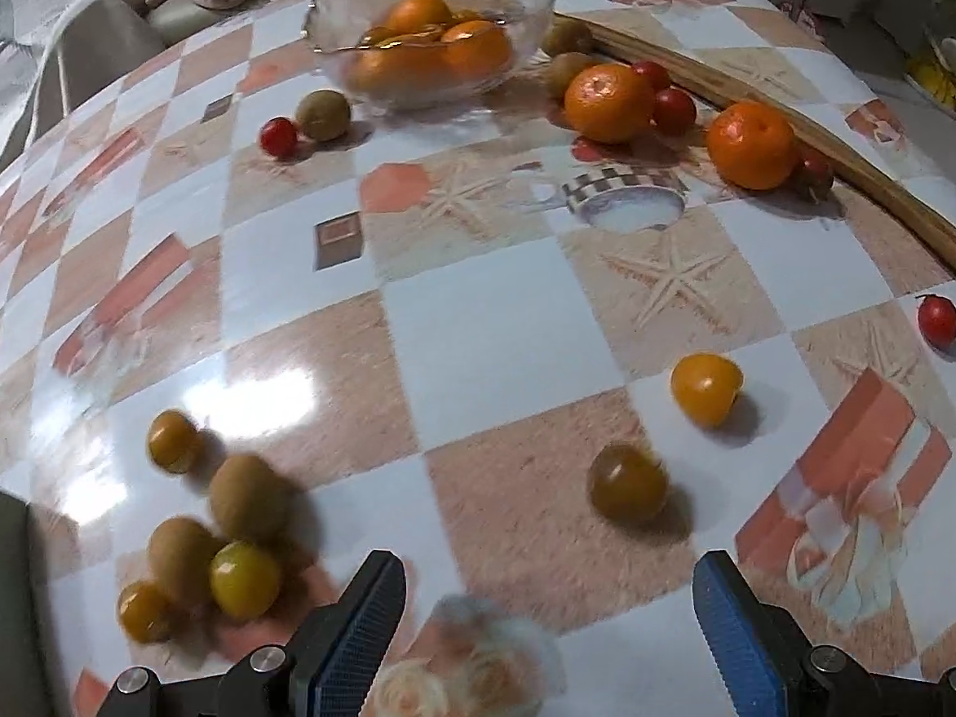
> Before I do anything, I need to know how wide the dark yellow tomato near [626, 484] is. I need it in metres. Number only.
0.023
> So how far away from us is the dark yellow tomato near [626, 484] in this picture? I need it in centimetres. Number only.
12.8
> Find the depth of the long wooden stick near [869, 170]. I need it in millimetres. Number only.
184
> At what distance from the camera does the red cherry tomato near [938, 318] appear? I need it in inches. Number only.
6.1
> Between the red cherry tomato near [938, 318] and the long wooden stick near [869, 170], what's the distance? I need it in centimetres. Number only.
8.6
